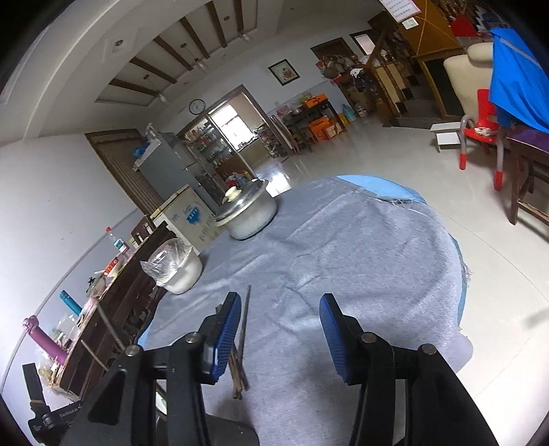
[request] Out of the spot at pixel 349,128 and the spot at pixel 291,303, which one is the farther away?
[reply] The spot at pixel 349,128
[request] Let me check the distance from the spot at pixel 186,148 to the spot at pixel 349,128. [meters]
[reply] About 3.10 m
[request] How far is the spot at pixel 309,76 from where the picture was taken, in meters?
[reply] About 3.63 m
[request] Please estimate how far the spot at pixel 286,240 lies from the spot at pixel 291,303. [meters]
[reply] About 0.19 m
[request] What depth would a depth sensor at the camera report for the spot at pixel 286,240, in meters?
[reply] About 0.49 m
[request] Give the depth of the spot at pixel 186,148 relative to the camera. [meters]
[reply] About 3.23 m
[request] How far off is the spot at pixel 120,276 from whoever took this picture, in meters?
[reply] About 0.63 m
